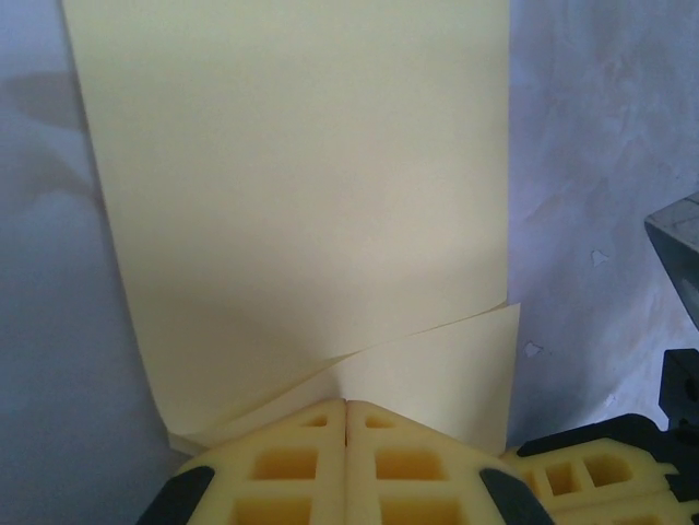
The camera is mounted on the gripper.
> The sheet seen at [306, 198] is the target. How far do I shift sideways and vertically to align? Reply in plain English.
0.8 centimeters left and 4.7 centimeters up in the end effector's frame.
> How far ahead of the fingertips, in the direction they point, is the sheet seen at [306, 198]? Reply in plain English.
About 1.1 centimeters, forward only.
